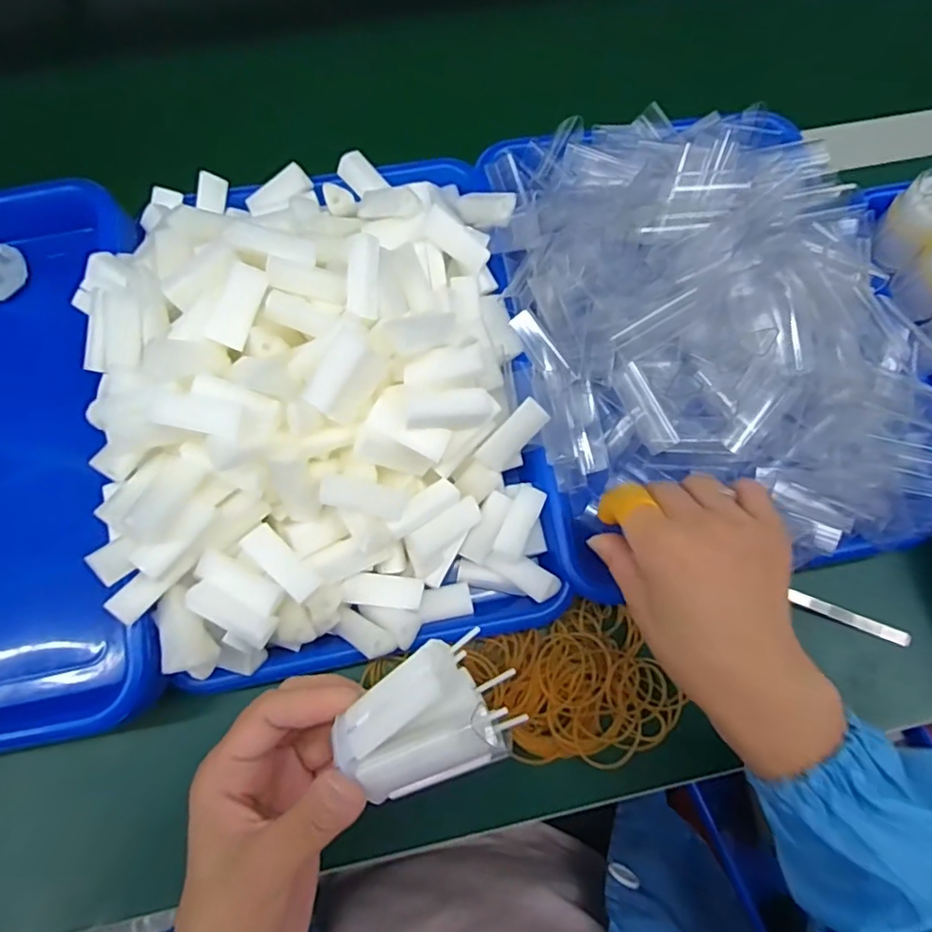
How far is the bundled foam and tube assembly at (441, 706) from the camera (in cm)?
24.2
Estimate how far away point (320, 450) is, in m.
0.307
